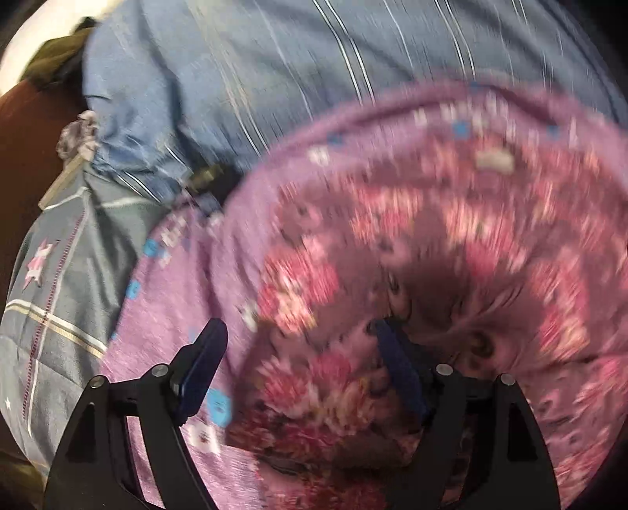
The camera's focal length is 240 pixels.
the surface at (130, 120) further from lens than the surface at (489, 229)
Answer yes or no.
Yes
the surface at (407, 161) further from lens than the surface at (460, 193)
Answer yes or no.
Yes
the surface at (432, 249) further from lens than the surface at (235, 411)
Answer yes or no.
Yes
Tell me the distance from the viewpoint to the surface at (166, 172).
Approximately 27.6 centimeters
Tell me the distance between the surface at (460, 193) and the surface at (130, 120).
Approximately 41.2 centimeters
Measure how far the surface at (166, 172) and the surface at (407, 161) are from each other.
Approximately 29.2 centimeters
Quick check: how far is the surface at (235, 411) from the surface at (432, 249)?
Approximately 15.5 centimeters
